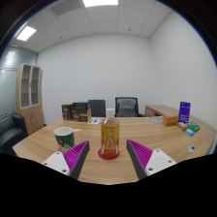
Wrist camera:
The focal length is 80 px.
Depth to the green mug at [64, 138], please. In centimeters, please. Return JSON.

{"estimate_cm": 27.0}

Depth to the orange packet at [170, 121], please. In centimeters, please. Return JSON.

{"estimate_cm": 51.7}

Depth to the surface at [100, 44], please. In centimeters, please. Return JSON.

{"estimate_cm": 156.1}

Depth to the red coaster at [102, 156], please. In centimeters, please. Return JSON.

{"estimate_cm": 29.1}

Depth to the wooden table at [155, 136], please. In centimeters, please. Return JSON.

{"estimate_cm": 42.4}

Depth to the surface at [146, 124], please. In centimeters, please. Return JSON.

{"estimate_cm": 62.0}

